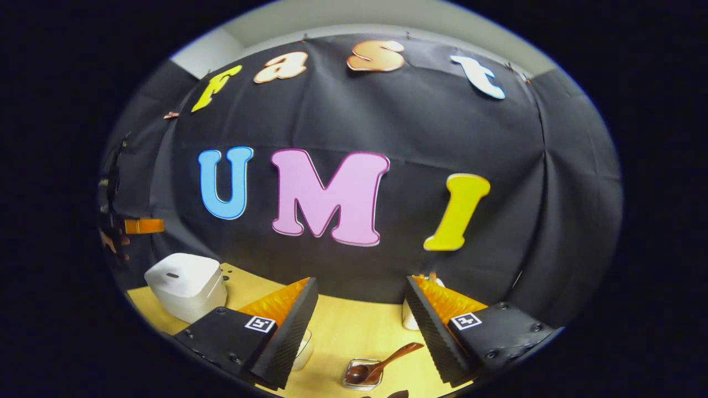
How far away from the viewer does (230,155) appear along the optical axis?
1.646 ft

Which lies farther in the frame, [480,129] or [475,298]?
[475,298]

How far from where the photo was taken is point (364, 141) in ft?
1.51

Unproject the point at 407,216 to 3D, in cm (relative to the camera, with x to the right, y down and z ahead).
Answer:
(15.1, 4.5, 49.7)

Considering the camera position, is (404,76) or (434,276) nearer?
(404,76)

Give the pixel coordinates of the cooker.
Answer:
(185, 284)

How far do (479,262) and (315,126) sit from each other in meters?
0.75

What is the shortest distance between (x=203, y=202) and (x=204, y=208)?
0.03m

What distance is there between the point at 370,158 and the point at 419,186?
16.2cm

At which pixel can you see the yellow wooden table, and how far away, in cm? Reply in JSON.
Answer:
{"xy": [348, 326], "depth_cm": 46.3}

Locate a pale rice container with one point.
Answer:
(303, 348)

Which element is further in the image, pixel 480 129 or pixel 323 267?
pixel 323 267

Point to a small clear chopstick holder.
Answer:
(354, 381)

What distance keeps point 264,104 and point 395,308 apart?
3.311 ft

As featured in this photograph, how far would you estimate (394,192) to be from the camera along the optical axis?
1.576ft

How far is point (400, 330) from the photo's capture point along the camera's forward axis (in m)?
0.43

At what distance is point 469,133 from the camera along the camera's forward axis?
1.371 ft

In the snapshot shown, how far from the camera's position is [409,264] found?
0.55 meters

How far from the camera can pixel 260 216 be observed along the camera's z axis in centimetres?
54.4

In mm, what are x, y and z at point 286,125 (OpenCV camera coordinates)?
(-217, -279, 478)

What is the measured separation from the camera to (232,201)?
1.756 ft

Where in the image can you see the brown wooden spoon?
(381, 365)
